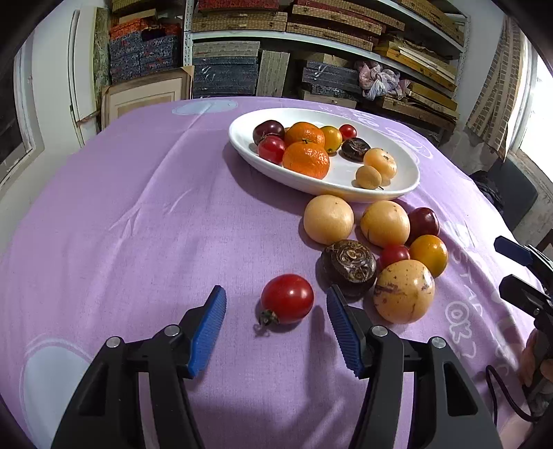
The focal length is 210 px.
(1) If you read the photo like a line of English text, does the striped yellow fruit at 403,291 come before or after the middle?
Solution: after
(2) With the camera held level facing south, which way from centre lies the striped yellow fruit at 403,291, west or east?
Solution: west
